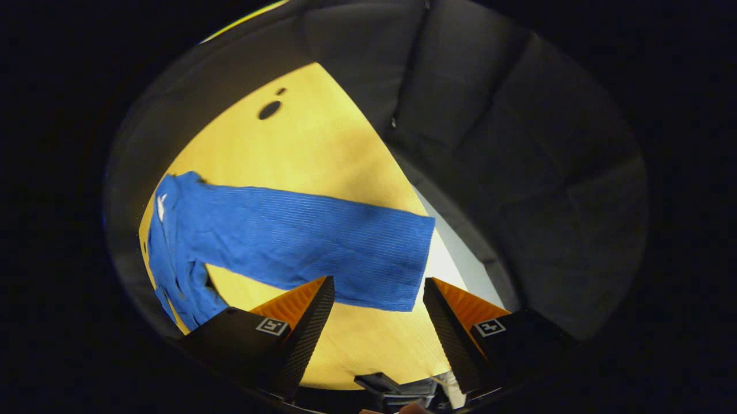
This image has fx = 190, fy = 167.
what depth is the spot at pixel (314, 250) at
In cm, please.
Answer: 21.5 cm.
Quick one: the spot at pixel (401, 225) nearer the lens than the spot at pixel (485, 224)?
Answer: Yes.
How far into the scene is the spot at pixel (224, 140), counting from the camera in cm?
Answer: 27.6 cm.
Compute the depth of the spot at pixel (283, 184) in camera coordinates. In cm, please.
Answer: 23.8 cm.
